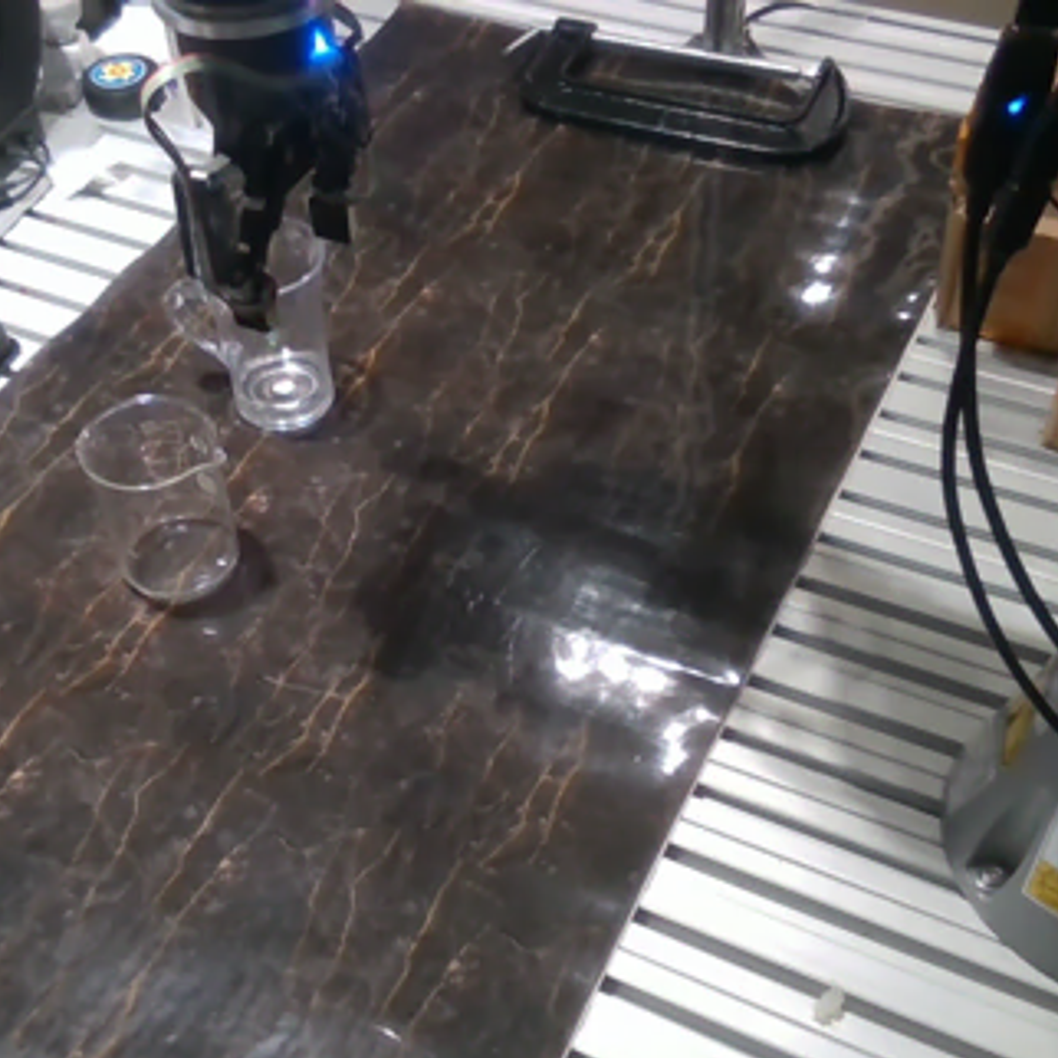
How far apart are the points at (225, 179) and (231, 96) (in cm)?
4.0
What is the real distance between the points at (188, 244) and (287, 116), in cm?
8.0
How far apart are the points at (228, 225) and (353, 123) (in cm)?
12.3
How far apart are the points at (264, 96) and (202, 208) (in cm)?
6.1
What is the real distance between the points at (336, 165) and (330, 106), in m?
0.04
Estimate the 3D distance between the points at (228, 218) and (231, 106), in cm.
5.2
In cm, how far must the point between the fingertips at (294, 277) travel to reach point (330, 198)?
5.0
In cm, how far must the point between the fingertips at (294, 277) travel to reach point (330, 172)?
6.1
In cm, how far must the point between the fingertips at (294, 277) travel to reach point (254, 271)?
6.6
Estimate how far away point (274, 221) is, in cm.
77.1
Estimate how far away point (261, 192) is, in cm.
76.5
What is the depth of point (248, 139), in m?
0.74
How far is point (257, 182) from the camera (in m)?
0.76
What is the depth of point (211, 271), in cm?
76.0
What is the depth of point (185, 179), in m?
0.73
